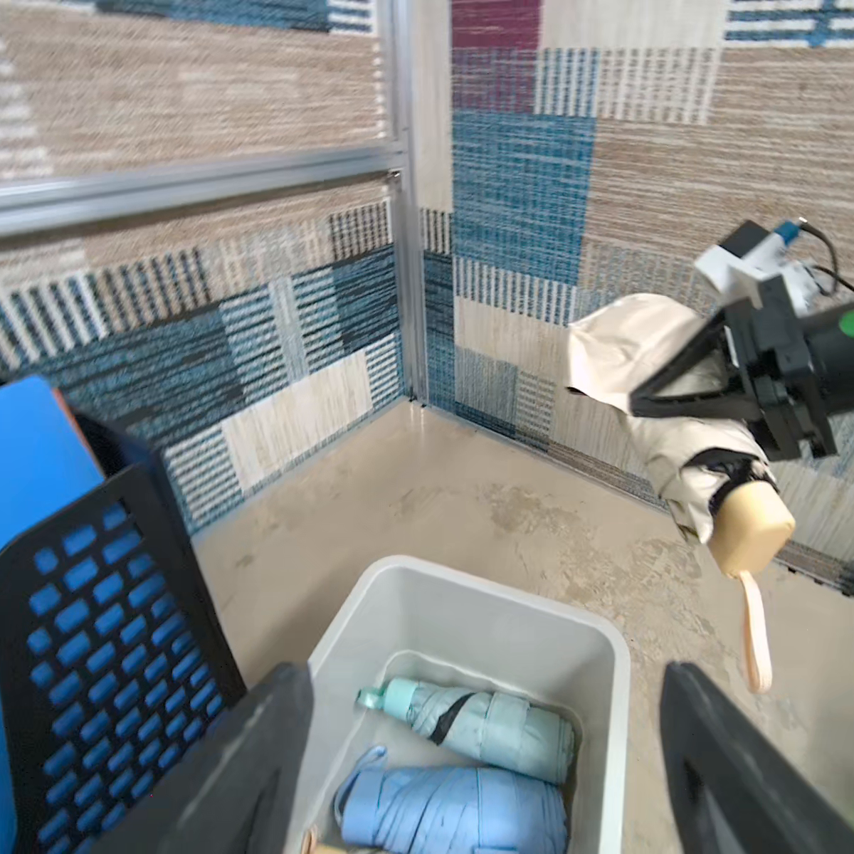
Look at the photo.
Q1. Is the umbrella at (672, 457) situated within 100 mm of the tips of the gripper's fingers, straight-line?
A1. No

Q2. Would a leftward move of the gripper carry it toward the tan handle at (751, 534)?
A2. No

